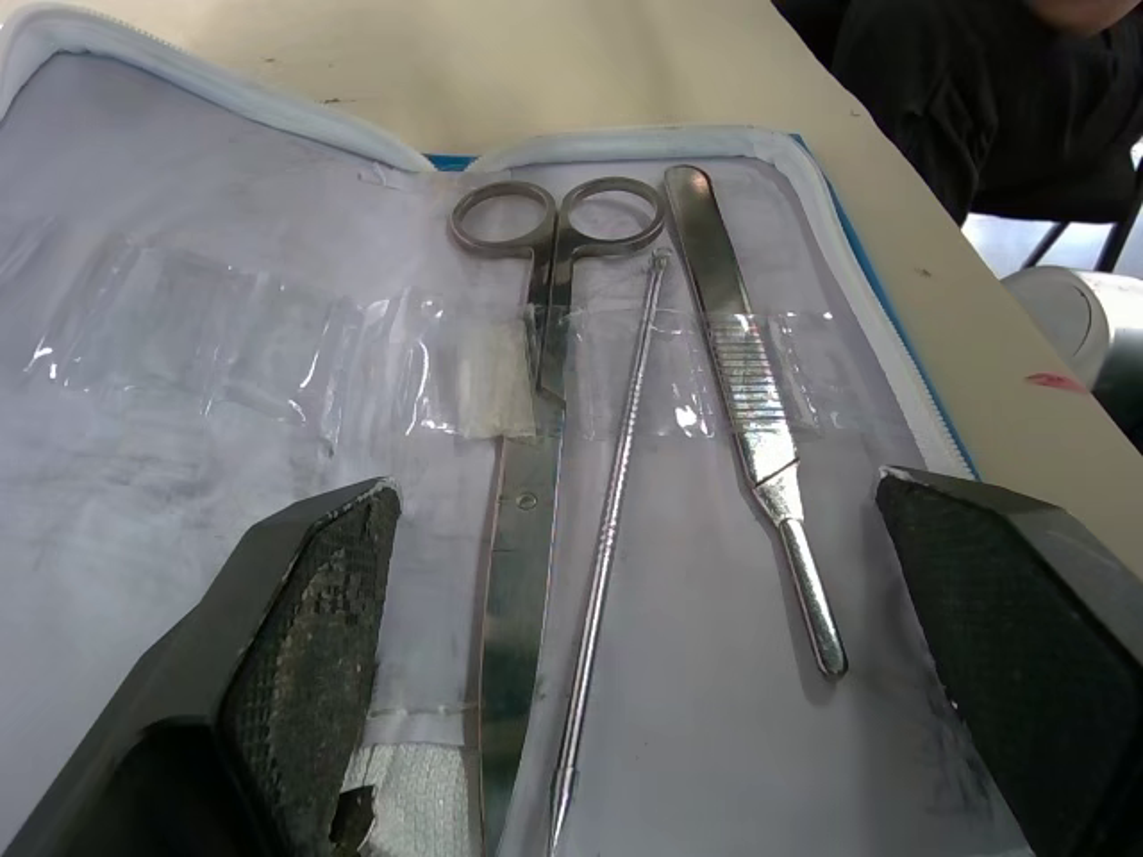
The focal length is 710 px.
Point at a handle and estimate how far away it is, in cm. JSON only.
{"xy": [811, 593], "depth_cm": 9.4}
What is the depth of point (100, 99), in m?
0.151
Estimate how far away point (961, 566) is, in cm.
7.9
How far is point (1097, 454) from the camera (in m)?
0.118
